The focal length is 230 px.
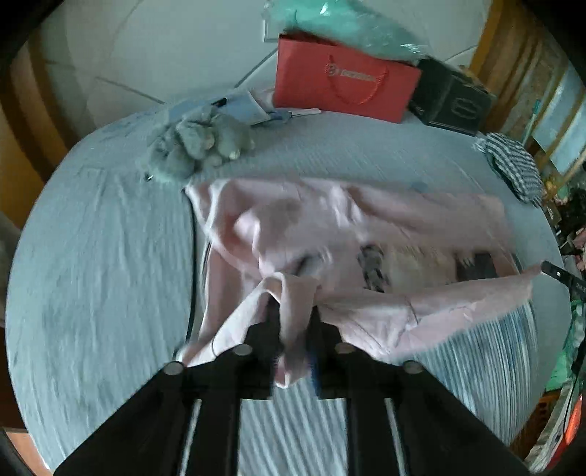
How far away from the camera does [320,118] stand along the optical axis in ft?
1.26

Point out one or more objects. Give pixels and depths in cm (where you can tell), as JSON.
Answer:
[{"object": "grey plush toy", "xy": [197, 146], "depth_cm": 25.7}, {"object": "pink garment", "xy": [329, 234], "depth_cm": 24.3}, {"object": "grey-blue bed cover", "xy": [91, 256]}]

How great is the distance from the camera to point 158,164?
0.843ft

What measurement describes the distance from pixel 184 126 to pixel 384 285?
0.32 meters

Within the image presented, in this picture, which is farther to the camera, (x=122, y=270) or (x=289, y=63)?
(x=289, y=63)

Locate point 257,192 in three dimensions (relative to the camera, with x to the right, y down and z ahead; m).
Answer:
(-0.038, -0.069, 0.260)

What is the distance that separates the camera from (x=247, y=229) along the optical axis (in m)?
0.23

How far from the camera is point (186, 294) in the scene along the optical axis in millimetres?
218

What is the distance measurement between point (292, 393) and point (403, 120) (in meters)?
0.58

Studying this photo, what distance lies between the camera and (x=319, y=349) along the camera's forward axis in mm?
77

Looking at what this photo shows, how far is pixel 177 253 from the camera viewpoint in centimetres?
23.7

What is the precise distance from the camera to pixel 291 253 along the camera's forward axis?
0.728 feet

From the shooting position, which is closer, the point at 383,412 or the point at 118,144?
the point at 383,412

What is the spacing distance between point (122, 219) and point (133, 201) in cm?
3.2

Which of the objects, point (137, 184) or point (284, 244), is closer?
point (284, 244)

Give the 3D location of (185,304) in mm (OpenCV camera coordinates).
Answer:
(-108, 55, 213)

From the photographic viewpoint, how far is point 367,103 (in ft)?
1.22

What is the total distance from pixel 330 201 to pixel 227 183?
125 mm
